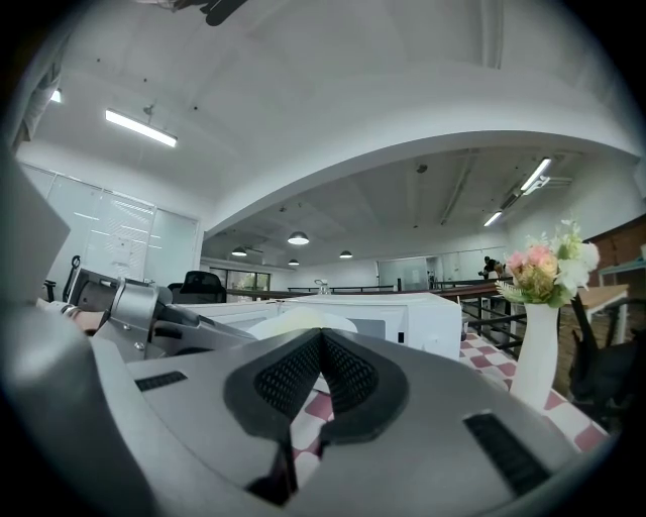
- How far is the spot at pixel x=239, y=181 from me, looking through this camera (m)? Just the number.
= 2.35
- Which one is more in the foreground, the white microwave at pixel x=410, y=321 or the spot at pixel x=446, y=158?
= white microwave at pixel x=410, y=321
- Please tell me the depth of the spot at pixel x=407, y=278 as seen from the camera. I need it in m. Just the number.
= 5.12
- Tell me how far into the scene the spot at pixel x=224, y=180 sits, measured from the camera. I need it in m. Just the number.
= 2.74
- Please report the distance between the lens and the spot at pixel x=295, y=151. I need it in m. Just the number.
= 1.70
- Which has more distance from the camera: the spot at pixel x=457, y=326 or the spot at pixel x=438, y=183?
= spot at pixel x=438, y=183
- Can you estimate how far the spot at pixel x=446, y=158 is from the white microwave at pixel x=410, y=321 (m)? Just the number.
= 3.78
